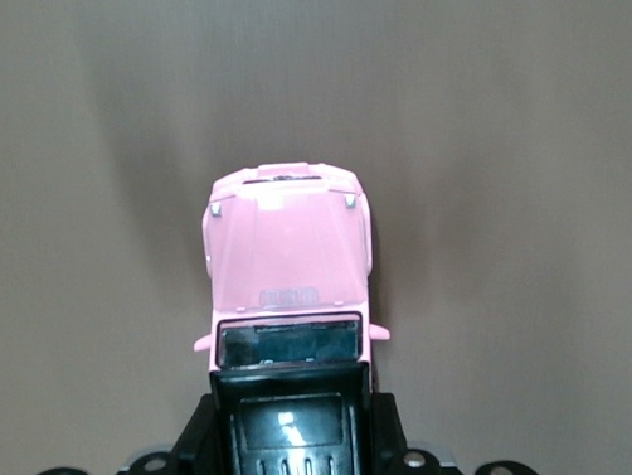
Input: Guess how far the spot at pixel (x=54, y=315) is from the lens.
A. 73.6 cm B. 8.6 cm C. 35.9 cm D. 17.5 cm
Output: D. 17.5 cm
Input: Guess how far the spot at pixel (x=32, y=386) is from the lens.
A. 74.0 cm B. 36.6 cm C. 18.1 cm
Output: C. 18.1 cm
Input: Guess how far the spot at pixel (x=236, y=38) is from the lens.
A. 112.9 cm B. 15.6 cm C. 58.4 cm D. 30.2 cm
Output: B. 15.6 cm
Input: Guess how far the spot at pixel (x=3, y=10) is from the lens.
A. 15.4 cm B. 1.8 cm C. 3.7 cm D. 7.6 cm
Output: A. 15.4 cm
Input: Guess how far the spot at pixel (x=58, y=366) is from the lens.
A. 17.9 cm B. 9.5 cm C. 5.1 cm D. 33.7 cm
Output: A. 17.9 cm
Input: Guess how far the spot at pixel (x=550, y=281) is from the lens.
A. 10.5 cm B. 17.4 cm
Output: B. 17.4 cm
